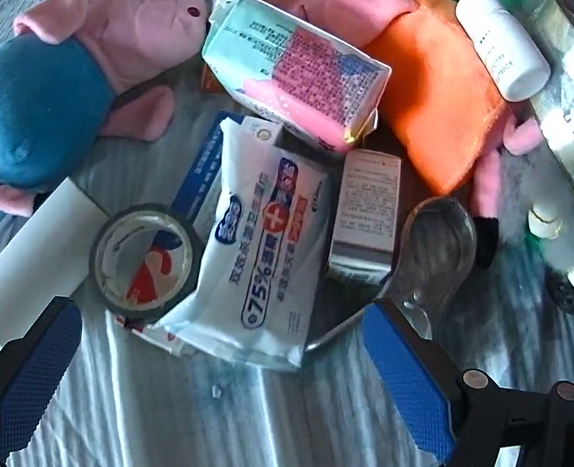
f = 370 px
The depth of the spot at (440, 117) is 16 centimetres.
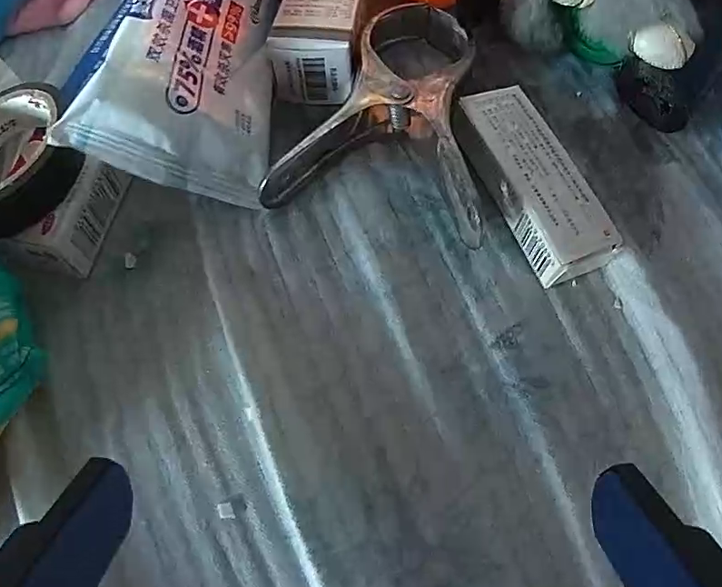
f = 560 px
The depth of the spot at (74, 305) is 17 centimetres.
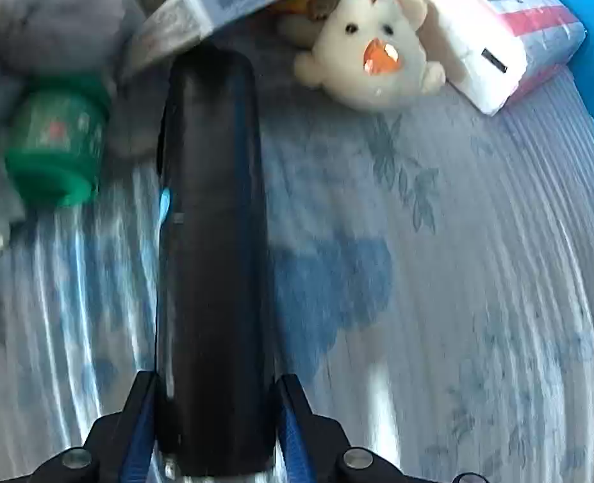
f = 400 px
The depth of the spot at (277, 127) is 21 centimetres.
